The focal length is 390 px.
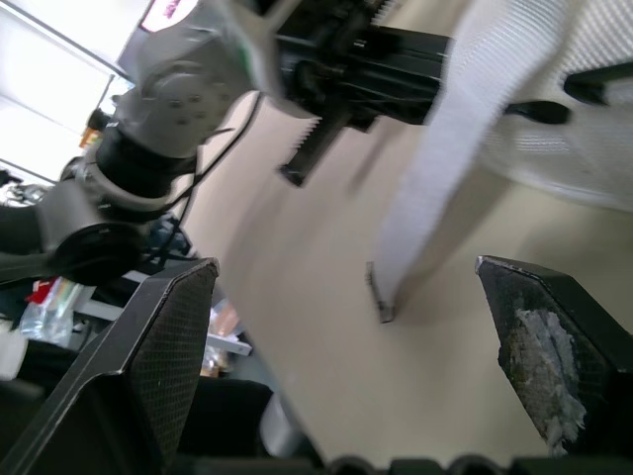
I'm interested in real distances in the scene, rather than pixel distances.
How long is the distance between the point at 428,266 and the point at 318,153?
0.233 feet

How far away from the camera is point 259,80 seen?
0.177m

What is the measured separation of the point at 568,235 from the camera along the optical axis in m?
0.120

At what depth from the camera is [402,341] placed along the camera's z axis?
6.00 inches

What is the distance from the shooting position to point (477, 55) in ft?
0.339

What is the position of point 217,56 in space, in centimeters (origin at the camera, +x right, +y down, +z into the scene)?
(-5.5, -10.0, 21.1)

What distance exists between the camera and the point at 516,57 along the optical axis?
0.308 ft

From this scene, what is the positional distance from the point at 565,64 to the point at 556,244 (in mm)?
58

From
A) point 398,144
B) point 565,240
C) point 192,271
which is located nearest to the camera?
point 192,271

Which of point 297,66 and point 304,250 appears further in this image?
point 304,250

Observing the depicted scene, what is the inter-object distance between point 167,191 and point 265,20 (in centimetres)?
17.1

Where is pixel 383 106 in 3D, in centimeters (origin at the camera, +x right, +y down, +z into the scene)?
(2.8, -5.6, 16.2)

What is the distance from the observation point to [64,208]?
0.278 m

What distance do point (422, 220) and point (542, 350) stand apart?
0.068 m

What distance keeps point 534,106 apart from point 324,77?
0.297 ft

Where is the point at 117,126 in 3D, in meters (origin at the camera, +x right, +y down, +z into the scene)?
(-0.129, -0.073, 0.248)

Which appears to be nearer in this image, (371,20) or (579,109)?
(579,109)

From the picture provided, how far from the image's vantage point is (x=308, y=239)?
23.5 cm

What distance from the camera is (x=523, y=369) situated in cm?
8.1

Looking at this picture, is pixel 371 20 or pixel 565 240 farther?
pixel 371 20

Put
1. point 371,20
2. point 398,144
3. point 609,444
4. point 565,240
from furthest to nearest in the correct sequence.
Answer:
point 398,144 → point 371,20 → point 565,240 → point 609,444

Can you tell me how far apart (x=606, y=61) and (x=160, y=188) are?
0.264 m

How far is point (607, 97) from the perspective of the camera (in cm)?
8.1
